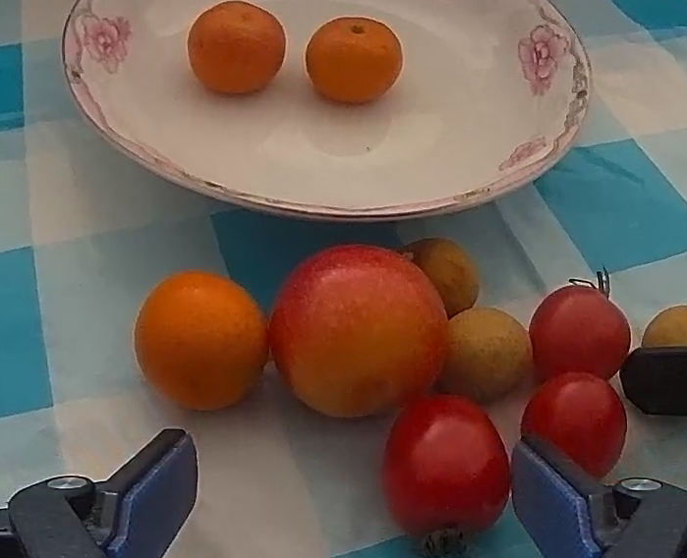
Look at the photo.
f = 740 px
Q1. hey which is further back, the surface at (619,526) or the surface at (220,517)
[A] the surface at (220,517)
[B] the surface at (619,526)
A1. [A] the surface at (220,517)

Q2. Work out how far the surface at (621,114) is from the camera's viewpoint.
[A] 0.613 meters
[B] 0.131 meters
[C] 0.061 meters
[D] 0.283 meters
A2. [D] 0.283 meters

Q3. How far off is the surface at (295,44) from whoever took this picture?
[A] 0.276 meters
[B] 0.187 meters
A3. [A] 0.276 meters

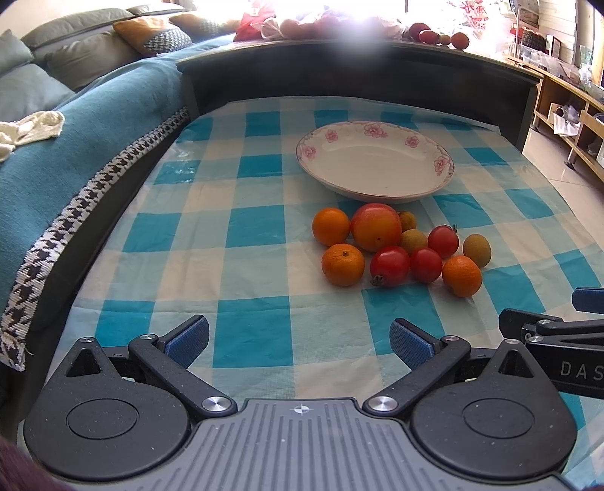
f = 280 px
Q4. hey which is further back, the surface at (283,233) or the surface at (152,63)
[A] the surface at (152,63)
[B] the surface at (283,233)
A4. [A] the surface at (152,63)

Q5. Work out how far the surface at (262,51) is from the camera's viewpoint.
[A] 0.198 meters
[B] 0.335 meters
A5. [B] 0.335 meters

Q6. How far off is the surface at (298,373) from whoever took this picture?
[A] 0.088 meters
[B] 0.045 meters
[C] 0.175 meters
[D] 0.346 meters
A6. [C] 0.175 meters

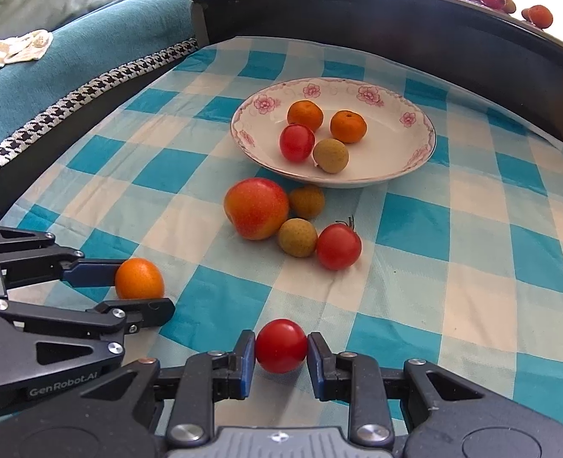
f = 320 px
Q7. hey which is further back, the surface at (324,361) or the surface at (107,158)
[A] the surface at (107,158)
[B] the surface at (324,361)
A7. [A] the surface at (107,158)

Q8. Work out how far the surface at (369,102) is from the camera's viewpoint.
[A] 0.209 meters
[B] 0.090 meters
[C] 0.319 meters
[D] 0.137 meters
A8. [C] 0.319 meters

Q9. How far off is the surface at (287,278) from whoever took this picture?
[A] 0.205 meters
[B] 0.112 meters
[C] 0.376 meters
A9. [A] 0.205 meters

